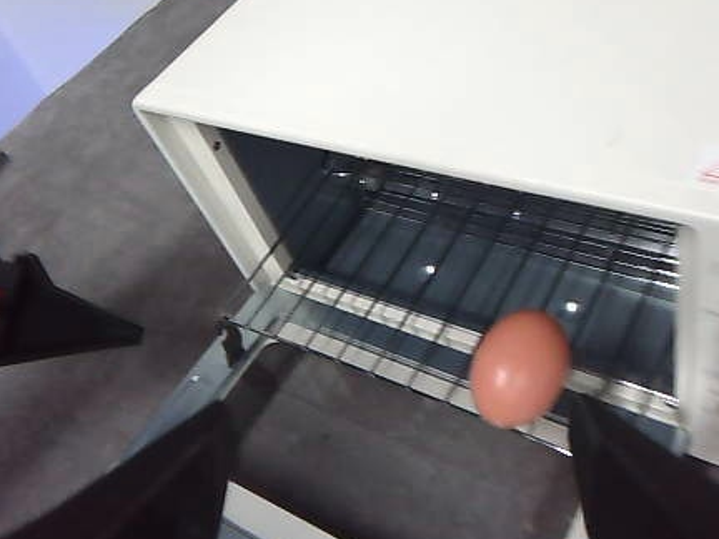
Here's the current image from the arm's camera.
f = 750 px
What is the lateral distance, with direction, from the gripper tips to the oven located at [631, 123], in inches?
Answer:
3.5 inches right
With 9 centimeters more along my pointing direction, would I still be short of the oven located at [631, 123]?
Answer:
yep
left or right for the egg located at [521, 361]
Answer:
right
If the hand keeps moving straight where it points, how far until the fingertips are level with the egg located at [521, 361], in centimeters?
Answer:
21.4 centimeters
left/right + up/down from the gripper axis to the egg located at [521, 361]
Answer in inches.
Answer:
2.3 inches right; 4.5 inches down
